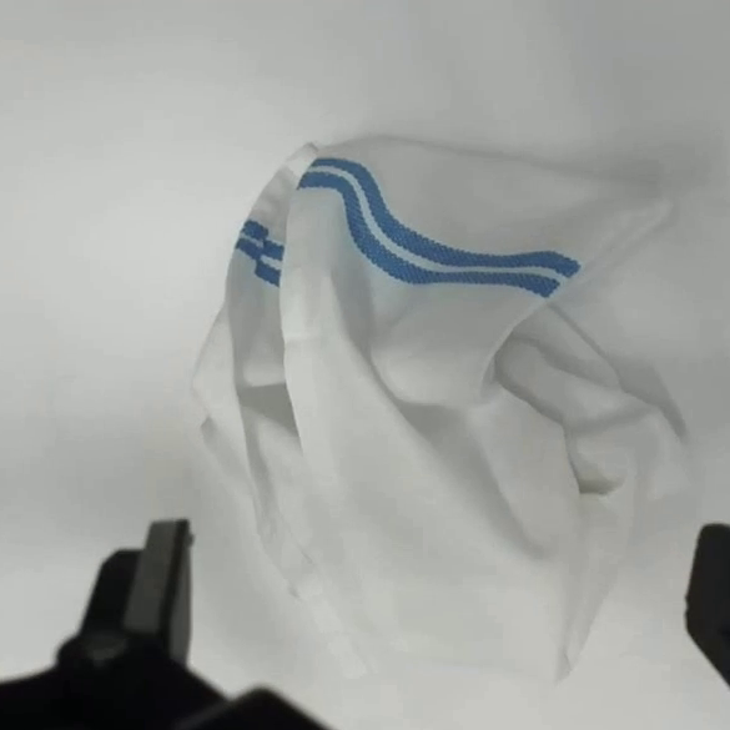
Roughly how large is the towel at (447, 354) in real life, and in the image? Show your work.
True span: about 23.1 cm
Opposite edges: (420, 656), (466, 152)
Span in the image = sqrt((466 - 420)^2 + (656 - 152)^2) = 506 px
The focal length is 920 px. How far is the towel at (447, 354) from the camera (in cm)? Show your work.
Depth = focal length * true span / span in the image = 920 * 23.1 / 506 = 42.0 cm
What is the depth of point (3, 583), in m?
0.488
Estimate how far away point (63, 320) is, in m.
0.449
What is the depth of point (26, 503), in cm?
47.6
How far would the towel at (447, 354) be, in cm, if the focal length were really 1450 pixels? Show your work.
Depth = focal length * true span / span in the image = 1450 * 23.1 / 506 = 66.2 cm
